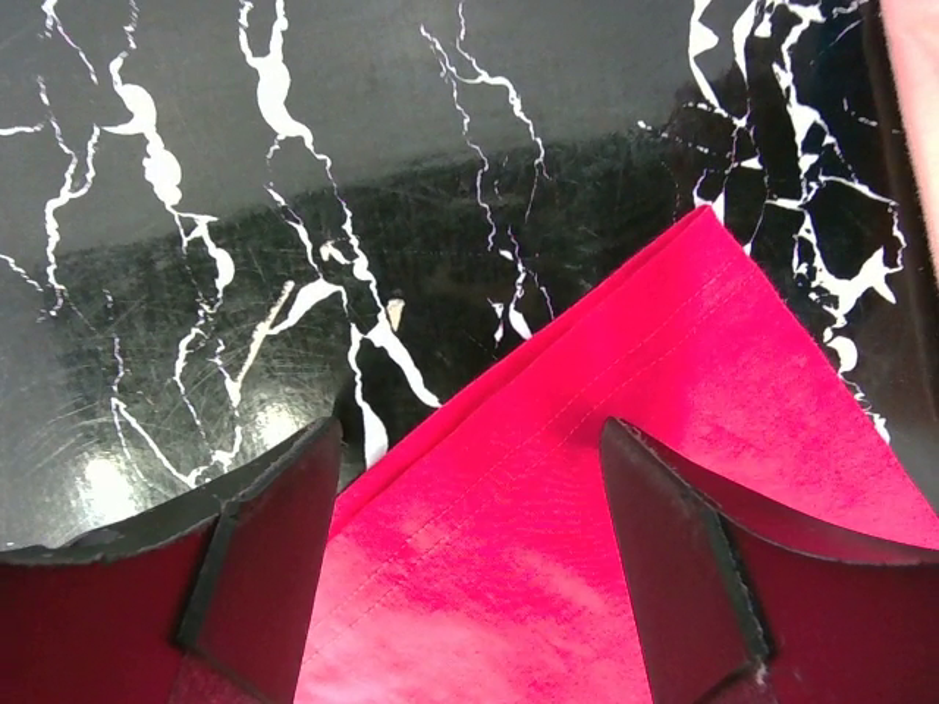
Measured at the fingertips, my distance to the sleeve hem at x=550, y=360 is 2.8 cm.
